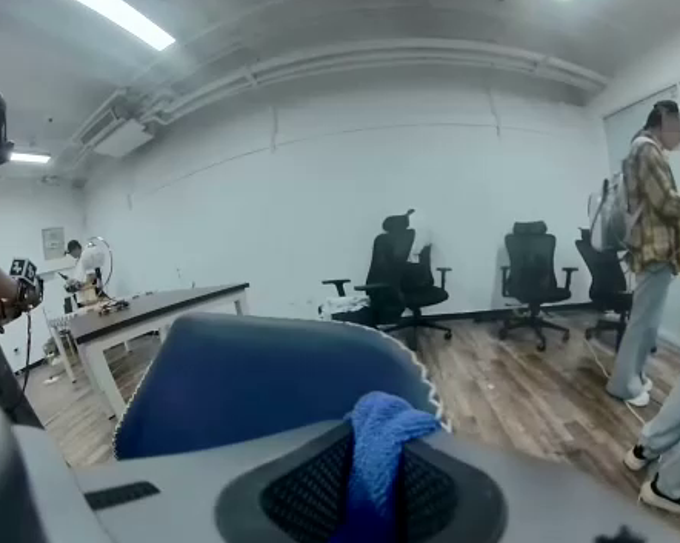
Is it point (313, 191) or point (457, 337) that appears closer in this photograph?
point (457, 337)

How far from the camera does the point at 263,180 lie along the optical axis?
2.649 m

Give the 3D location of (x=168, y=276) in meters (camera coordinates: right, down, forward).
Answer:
(-2.502, 0.001, 3.082)

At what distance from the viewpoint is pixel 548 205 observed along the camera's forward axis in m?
1.953

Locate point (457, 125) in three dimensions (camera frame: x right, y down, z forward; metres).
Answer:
(1.207, -1.631, 2.159)

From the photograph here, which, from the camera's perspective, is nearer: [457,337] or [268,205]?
[457,337]

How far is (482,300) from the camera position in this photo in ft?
7.268

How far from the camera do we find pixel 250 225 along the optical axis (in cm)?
273.0

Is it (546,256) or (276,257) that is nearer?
(546,256)

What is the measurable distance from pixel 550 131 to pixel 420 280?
2.383 metres

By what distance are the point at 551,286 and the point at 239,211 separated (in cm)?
344.5

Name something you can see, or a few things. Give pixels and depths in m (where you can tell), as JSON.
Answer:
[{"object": "backrest", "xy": [260, 369]}, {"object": "cloth", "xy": [373, 502], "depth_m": 0.069}]

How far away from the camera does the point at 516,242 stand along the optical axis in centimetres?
195.1

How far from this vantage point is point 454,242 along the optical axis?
225.0cm

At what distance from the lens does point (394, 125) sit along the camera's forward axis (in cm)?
230.5

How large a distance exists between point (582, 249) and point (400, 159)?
2037 millimetres

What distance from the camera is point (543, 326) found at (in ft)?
5.232

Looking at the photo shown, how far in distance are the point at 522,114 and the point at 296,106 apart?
258.1 centimetres
